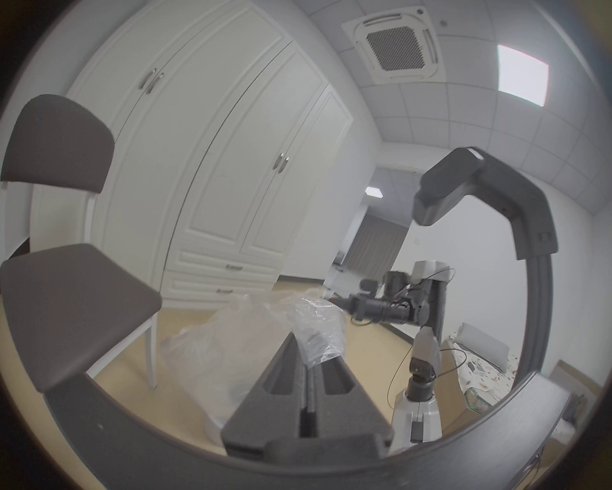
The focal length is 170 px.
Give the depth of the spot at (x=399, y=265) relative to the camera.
Somewhere near 2143 mm.

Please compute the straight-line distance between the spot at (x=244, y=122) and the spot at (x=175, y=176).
Roughly 424 mm.

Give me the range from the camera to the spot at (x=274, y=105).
Around 738 mm.

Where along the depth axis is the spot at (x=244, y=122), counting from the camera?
684 mm from the camera.

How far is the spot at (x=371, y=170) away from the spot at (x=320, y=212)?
Best guess: 1448 mm.

